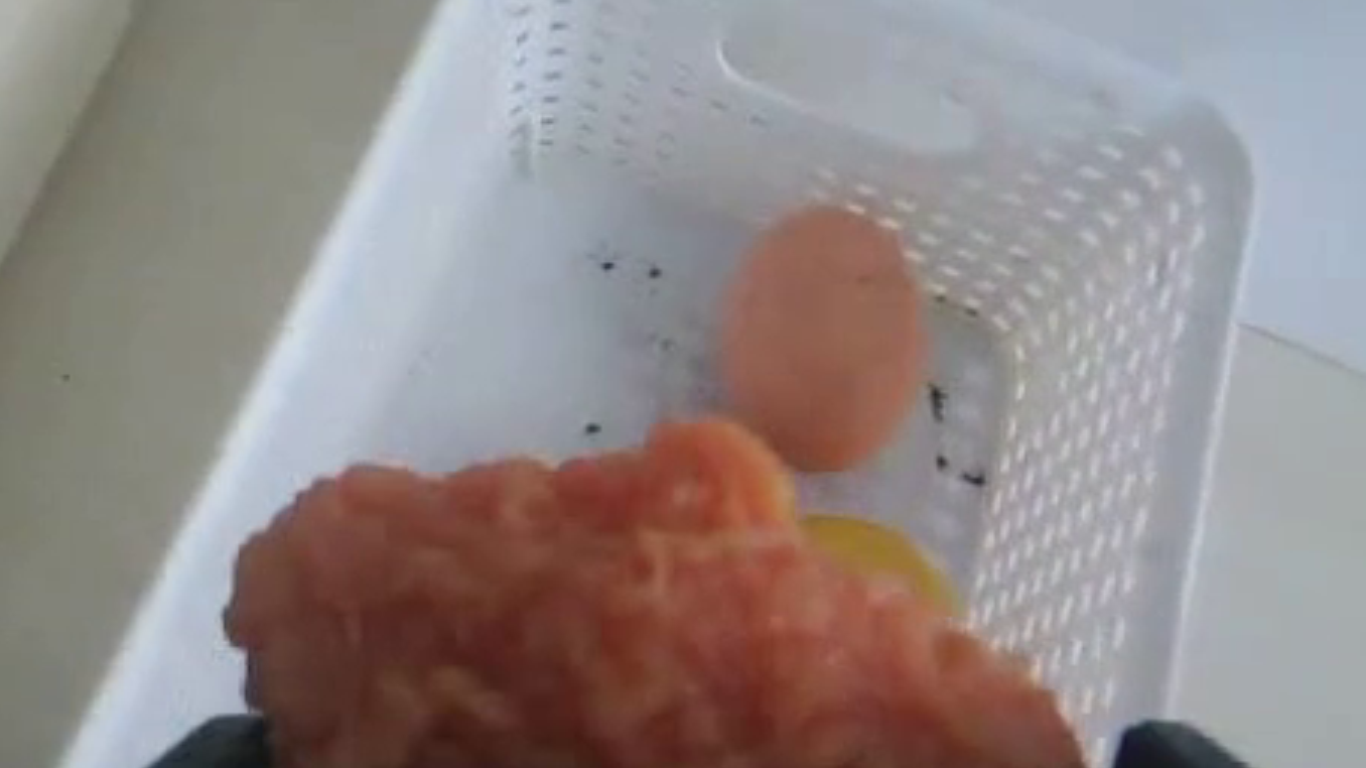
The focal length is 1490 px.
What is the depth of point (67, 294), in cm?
30.6
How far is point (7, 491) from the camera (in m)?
0.289
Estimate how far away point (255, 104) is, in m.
0.331
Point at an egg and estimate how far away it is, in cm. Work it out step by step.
Location: (823, 343)
Opposite edges: (822, 207), (822, 470)
Apparent span = 470 - 207 = 263 px
Real span ≈ 5.4 cm
Depth = focal length × real span / apparent span = 1490 × 5.4 / 263 = 30.6 cm
